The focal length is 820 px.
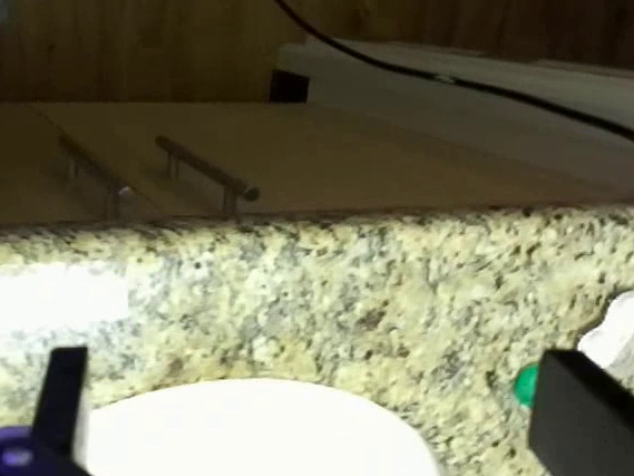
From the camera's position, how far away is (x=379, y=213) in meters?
0.54

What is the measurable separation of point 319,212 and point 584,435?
378 millimetres

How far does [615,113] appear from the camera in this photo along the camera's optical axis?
771mm

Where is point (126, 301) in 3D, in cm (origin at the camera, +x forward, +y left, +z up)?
(45.2, 10.7, -3.6)

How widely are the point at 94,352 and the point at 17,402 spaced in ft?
0.17

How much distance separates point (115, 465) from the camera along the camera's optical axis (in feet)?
1.56

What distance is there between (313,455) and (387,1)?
4.115ft

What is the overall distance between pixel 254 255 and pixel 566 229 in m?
0.23

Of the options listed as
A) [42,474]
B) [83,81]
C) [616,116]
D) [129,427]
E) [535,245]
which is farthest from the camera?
[83,81]

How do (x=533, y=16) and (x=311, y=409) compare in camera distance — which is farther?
(x=533, y=16)

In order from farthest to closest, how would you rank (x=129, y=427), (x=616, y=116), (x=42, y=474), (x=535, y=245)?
(x=616, y=116), (x=535, y=245), (x=129, y=427), (x=42, y=474)

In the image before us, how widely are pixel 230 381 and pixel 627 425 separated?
37.8 cm

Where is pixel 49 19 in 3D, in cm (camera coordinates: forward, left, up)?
(130.8, 43.7, 36.1)

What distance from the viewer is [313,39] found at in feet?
5.07

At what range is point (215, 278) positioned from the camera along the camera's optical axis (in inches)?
18.71

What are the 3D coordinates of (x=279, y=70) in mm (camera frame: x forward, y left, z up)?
(1515, 72, 303)

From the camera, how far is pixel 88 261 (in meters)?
0.43

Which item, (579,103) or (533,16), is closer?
(579,103)

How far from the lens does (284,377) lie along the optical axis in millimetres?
521

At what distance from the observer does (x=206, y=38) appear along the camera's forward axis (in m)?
1.45

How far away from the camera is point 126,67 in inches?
54.76

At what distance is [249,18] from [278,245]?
107.1 centimetres
